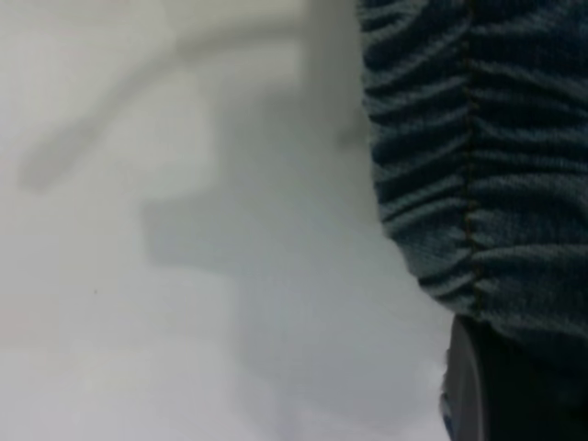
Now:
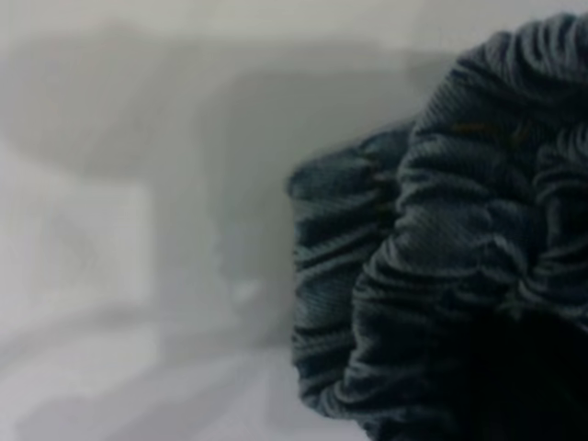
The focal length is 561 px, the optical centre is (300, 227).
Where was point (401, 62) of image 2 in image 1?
out of view
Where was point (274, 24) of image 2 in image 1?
out of view
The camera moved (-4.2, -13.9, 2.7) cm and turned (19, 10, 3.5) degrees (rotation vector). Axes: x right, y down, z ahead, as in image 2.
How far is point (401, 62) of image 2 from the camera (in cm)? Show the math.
Match in image 1: out of view, so can't triangulate
Depth ≈ 23.4 cm
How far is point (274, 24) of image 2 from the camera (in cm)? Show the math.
Match in image 1: out of view, so can't triangulate
Depth ≈ 22.5 cm
